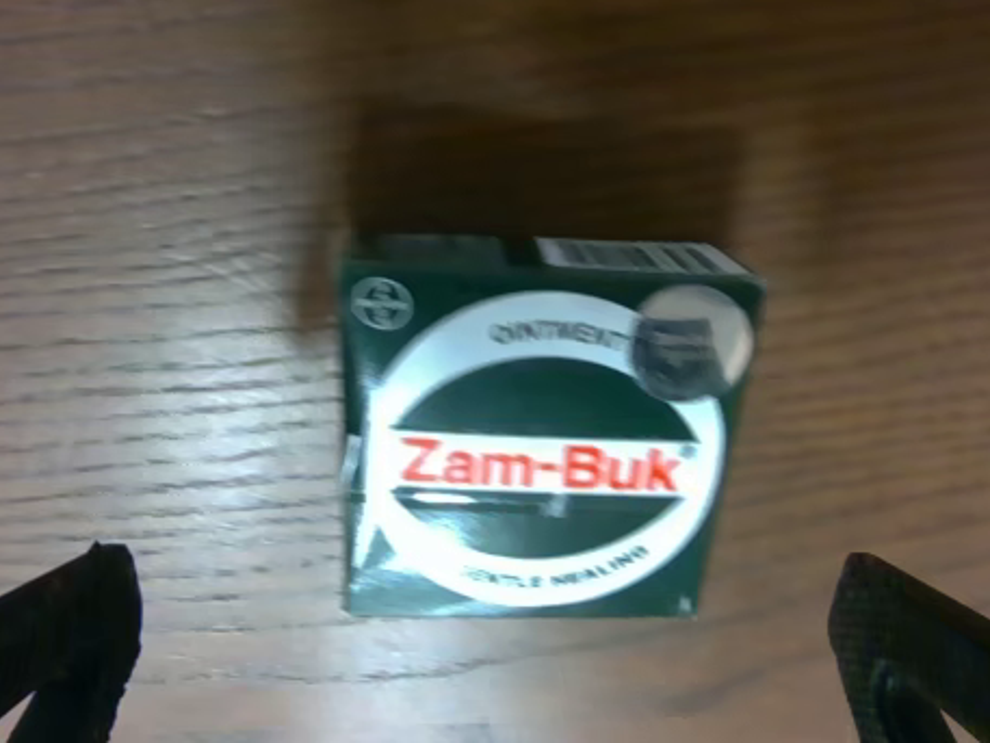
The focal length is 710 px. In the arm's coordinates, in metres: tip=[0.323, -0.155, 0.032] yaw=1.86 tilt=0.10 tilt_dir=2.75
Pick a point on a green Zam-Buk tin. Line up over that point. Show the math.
Green Zam-Buk tin: at (549, 354)
Spot straight below the gripper: (476, 533)
Error right in the image ≈ 0.011 m
Error up in the image ≈ 0.030 m
Image right, in the arm's axes = (cos(yaw), sin(yaw)) = (cos(1.86), sin(1.86)) = (-0.285, 0.958)
Image up, in the arm's axes = (-sin(yaw), cos(yaw)) = (-0.958, -0.285)
Move = error right × image right + error up × image up = 0.011 × (-0.285, 0.958) + 0.030 × (-0.958, -0.285) = (-0.032, 0.002) m
New position = tip + move = (0.323, -0.155) + (-0.032, 0.002) = (0.291, -0.153) m
Length of the move = √((-0.032)² + 0.002²) = 0.032 m
Lined up before moving (within 0.02 m)? 0.032 ≥ 0.02, so no
